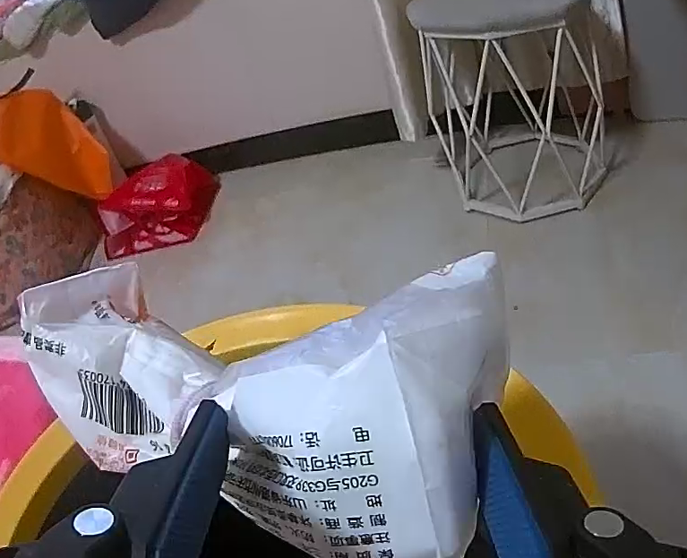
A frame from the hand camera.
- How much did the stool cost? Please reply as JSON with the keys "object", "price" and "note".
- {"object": "stool", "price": null, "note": "The price can't be told from a photo."}
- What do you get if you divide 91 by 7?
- Dividing 91 by 7 gives 13.
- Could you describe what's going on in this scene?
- A gripper with two dark fingers holds a printed white plastic package above a round yellow-rimmed container. Behind it is a pale floor with a stool on a white wire-frame base, and colorful bags and fabric are piled on the left.
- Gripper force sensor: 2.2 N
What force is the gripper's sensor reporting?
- 2.2 N
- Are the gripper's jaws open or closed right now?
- Partly open, around something
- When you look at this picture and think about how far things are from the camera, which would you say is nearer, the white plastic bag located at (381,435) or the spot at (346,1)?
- the white plastic bag located at (381,435)
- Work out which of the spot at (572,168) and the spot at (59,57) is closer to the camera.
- the spot at (572,168)
